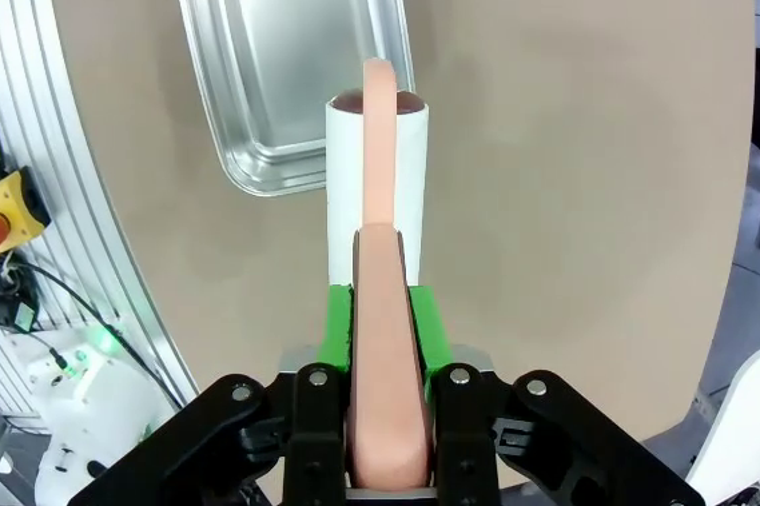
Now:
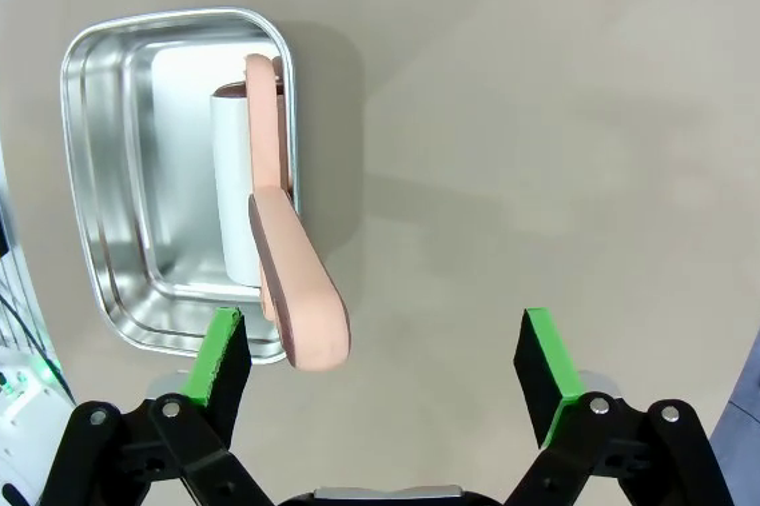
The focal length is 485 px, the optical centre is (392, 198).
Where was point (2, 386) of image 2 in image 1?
[63, 371]
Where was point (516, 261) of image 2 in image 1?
[559, 68]
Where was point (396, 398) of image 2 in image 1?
[483, 216]
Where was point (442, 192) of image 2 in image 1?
[495, 18]
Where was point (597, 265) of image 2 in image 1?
[619, 65]
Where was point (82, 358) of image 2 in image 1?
[175, 269]
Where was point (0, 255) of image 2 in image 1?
[44, 227]
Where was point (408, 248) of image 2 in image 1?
[475, 69]
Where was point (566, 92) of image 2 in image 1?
out of view
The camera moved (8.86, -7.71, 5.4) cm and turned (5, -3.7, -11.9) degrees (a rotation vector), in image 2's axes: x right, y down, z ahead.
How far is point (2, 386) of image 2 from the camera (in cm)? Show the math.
Same point in image 1: (63, 371)
Lens distortion: too large to triangulate
Estimated depth ~ 49.0 cm
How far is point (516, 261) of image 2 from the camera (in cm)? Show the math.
Same point in image 1: (559, 68)
Lens distortion: too large to triangulate
Estimated depth ~ 29.0 cm
